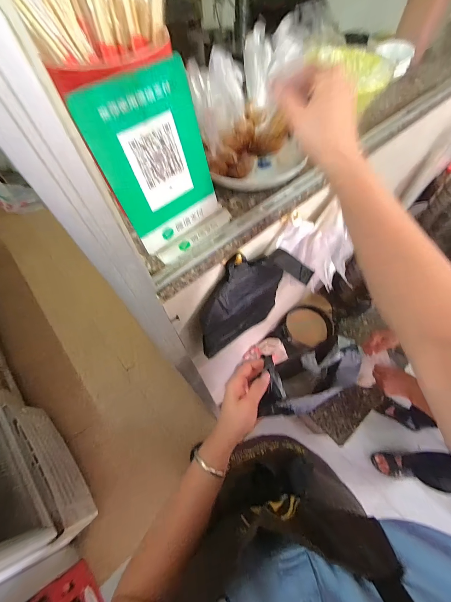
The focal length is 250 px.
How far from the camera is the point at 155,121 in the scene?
0.24m

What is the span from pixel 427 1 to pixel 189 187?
64.2 centimetres

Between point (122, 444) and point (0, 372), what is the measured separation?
2.504ft

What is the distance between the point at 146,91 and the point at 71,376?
5.307ft

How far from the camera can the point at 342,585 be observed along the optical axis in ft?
0.67

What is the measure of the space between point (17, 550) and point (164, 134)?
1.29m

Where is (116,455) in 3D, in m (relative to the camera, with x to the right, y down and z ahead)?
(-0.610, 0.863, 1.413)

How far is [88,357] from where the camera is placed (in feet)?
4.89

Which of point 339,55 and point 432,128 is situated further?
point 432,128

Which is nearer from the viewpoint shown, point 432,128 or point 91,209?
point 91,209

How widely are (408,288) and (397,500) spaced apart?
1.36 meters

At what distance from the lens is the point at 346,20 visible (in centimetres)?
163.3

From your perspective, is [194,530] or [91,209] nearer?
[91,209]

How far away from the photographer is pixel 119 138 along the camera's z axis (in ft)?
0.75

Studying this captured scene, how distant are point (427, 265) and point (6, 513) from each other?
4.361ft

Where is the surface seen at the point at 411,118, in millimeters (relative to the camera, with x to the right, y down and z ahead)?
(336, -329, 454)

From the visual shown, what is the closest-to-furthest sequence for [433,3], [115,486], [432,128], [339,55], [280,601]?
[280,601] < [339,55] < [433,3] < [432,128] < [115,486]

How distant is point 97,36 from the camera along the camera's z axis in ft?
0.76

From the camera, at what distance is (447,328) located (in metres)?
0.23

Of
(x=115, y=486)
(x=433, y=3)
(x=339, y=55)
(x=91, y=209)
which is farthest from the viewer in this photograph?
(x=115, y=486)

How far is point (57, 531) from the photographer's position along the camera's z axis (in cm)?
93.4

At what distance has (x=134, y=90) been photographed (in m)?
0.22

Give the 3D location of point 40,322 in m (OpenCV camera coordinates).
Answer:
(-1.253, 0.145, 1.706)
